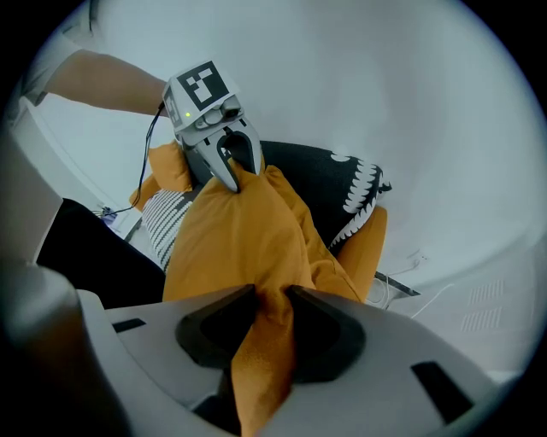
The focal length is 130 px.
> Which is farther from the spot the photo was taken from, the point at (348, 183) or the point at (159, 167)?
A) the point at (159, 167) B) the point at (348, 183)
A
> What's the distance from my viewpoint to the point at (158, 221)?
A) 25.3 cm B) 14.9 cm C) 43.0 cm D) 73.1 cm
D
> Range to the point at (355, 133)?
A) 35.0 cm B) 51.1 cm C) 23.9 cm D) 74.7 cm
C
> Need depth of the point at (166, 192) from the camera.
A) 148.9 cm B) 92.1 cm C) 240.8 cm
B
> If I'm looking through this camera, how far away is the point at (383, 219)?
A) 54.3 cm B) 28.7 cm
B
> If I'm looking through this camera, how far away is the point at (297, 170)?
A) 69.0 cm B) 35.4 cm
B
